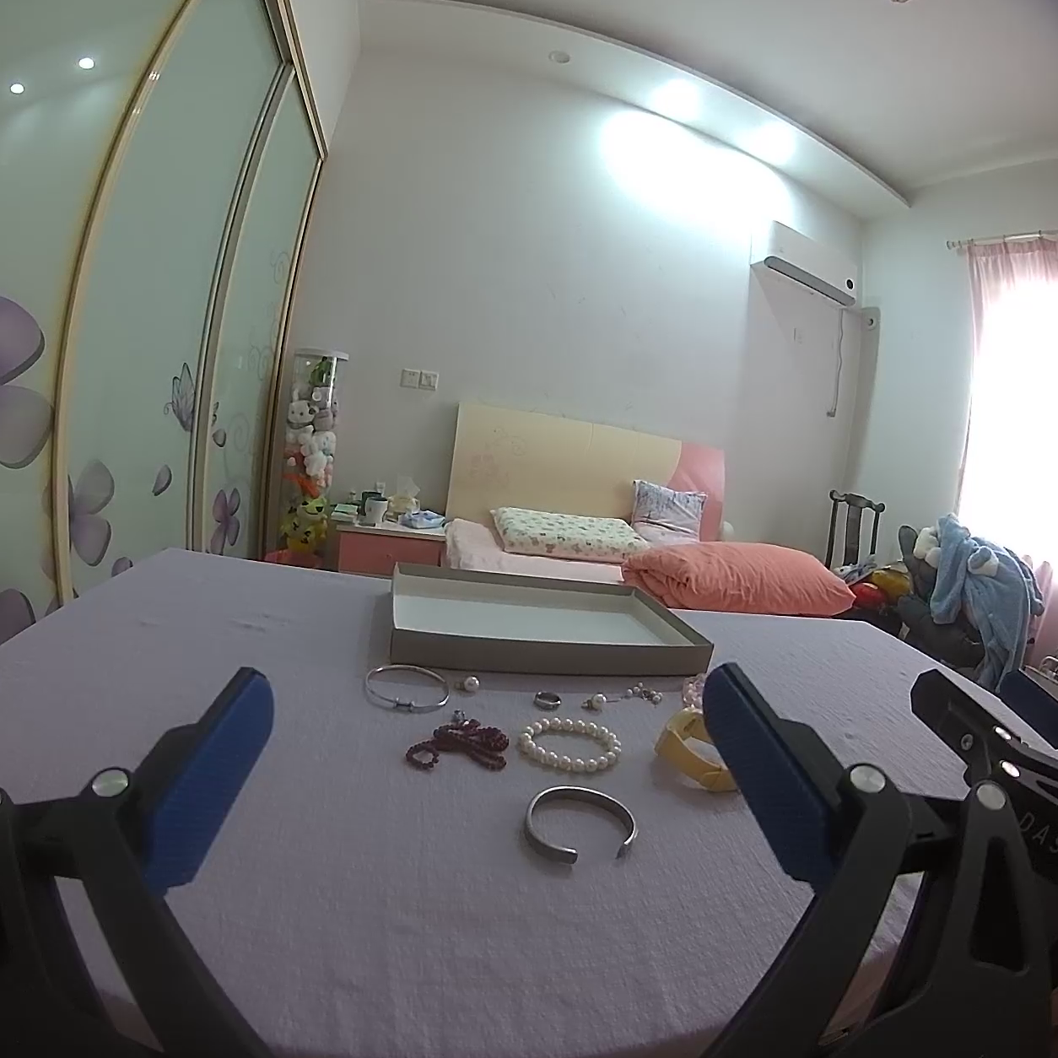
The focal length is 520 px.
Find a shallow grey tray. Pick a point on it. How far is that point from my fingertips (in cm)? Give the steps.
Where the fingertips would meet: at (489, 664), depth ~ 13.1 cm
Shallow grey tray: at (544, 650), depth ~ 46.1 cm
Ahead = object depth - fingertip depth = 46.1 - 13.1 = 33.0 cm
Right of the fingertips ~ 4.9 cm
Down from the fingertips ~ 7.5 cm
Straight-line distance = sqrt(ahead**2 + right**2 + down**2) = sqrt(33.0**2 + 4.9**2 + 7.5**2) = 34.2 cm
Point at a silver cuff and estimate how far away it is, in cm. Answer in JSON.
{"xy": [580, 823], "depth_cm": 27.2}
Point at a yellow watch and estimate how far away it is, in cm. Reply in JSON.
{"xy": [688, 759], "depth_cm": 31.9}
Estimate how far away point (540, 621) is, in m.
0.602
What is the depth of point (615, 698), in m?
0.438
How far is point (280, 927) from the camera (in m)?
0.164
